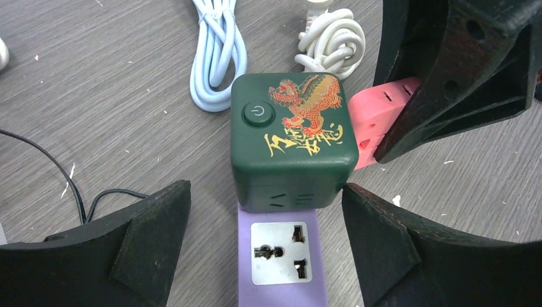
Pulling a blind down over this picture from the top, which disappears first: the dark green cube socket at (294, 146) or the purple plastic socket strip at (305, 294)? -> The dark green cube socket.
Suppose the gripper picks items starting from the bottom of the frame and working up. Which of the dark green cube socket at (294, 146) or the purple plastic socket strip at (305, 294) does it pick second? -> The dark green cube socket.
